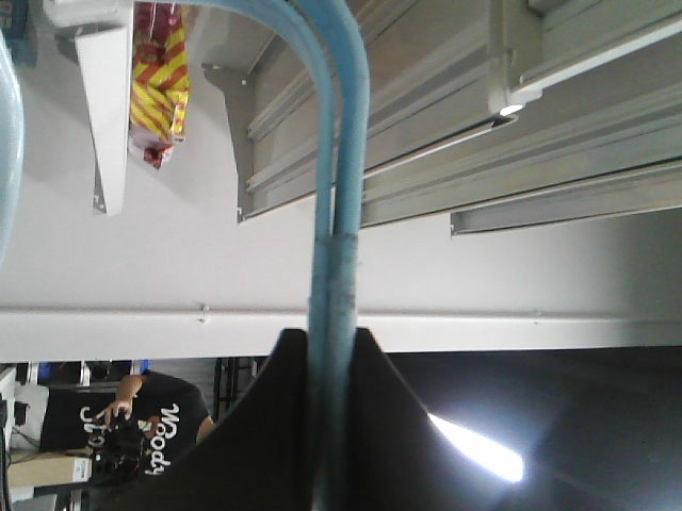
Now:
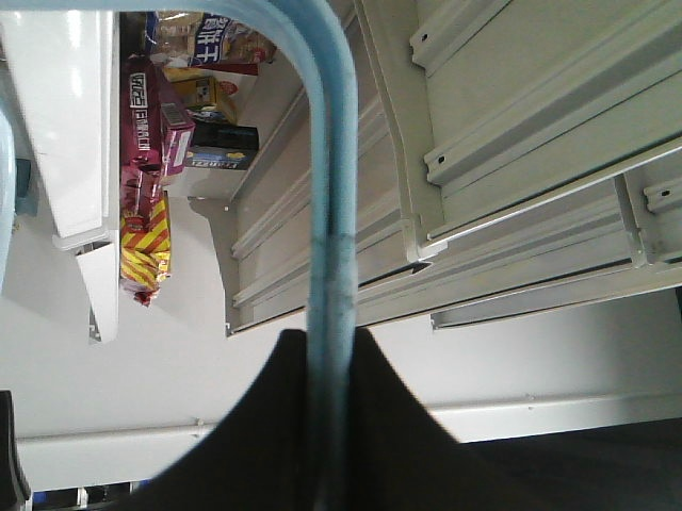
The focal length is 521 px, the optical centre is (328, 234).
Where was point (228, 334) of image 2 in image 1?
[239, 220]
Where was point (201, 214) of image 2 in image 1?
[217, 86]
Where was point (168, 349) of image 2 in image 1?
[176, 230]
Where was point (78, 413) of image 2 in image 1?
[81, 285]
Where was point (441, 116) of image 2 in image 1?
out of view
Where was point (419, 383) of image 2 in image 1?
[428, 289]
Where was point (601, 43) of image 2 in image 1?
out of view
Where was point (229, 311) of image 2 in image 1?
[242, 195]
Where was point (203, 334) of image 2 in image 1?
[212, 218]
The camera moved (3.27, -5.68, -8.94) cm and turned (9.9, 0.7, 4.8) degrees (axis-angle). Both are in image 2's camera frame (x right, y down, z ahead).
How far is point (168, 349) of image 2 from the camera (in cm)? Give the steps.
Match in image 1: (176, 230)
Lens distortion: small
Corrected for the turn = (176, 230) rotated by (-9.9, -0.7, -4.8) degrees = (171, 334)
Disparity in y = 334 - 349 = -15 px
Pixels from centre = 334 - 234 = 100 px
Depth = (focal length · move down - pixels from centre · move ahead) / disparity = (521 · (-5.68) - 100 · (-8.94)) / (-15) = (-2959.28 - (-894)) / (-15) = -2065.28 / (-15) = 137.7 cm
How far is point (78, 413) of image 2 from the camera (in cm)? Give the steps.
Match in image 1: (81, 285)
Lens distortion: small
Corrected for the turn = (81, 285) rotated by (-9.9, -0.7, -4.8) degrees = (73, 401)
Disparity in y = 401 - 413 = -12 px
Pixels from centre = 401 - 234 = 167 px
Depth = (focal length · move down - pixels from centre · move ahead) / disparity = (521 · (-5.68) - 167 · (-8.94)) / (-12) = (-2959.28 - (-1492.98)) / (-12) = -1466.3 / (-12) = 122.2 cm
